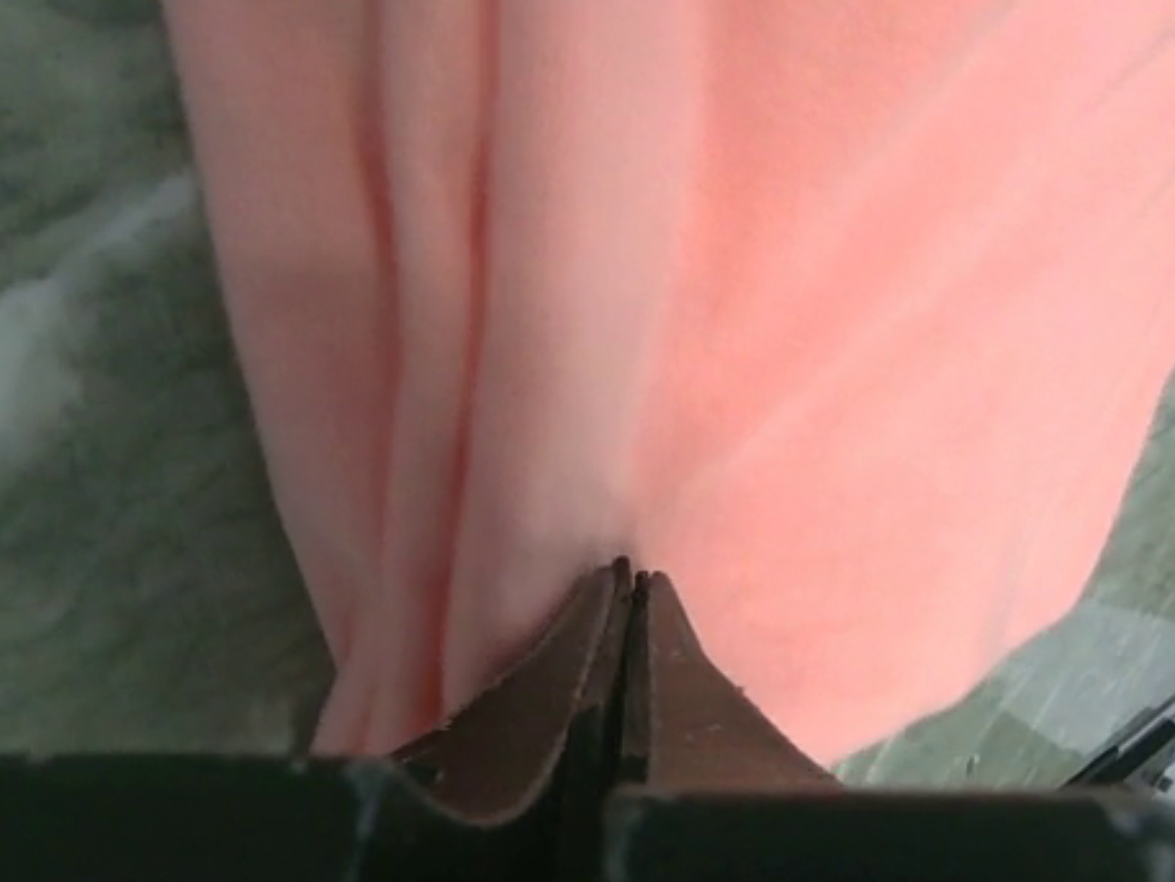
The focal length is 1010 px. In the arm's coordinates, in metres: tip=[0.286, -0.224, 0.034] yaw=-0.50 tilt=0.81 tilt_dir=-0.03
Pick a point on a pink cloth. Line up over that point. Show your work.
Pink cloth: pixel (749, 219)
Spot straight below the gripper: (548, 529)
Error right in the image ≈ 0.025 m
Error up in the image ≈ 0.050 m
Image right, in the arm's axes = (cos(yaw), sin(yaw)) = (cos(-0.50), sin(-0.50)) = (0.878, -0.479)
Image up, in the arm's axes = (-sin(yaw), cos(yaw)) = (0.479, 0.878)
Move = error right × image right + error up × image up = 0.025 × (0.878, -0.479) + 0.050 × (0.479, 0.878) = (0.046, 0.032) m
Goal = tip + move = (0.286, -0.224) + (0.046, 0.032) = (0.332, -0.192) m
Length of the move = √(0.046² + 0.032²) = 0.056 m
Already lined up (within 0.02 m)? 0.056 ≥ 0.02, so no
